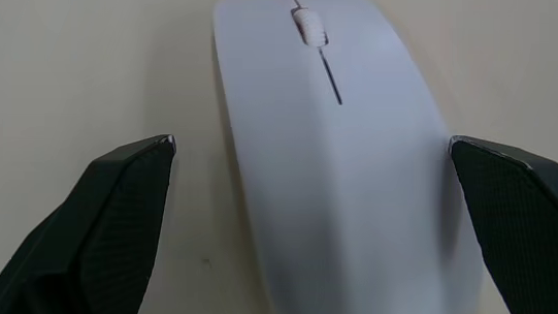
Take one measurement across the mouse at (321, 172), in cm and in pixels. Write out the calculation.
Real size ≈ 5.1 cm
Edge pixels: (244, 192), (448, 141)
Apparent size = √((448 − 244)² + (192 − 141)²) = 210 px
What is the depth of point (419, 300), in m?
0.08
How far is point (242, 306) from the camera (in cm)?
8.7
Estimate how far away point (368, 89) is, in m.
0.11
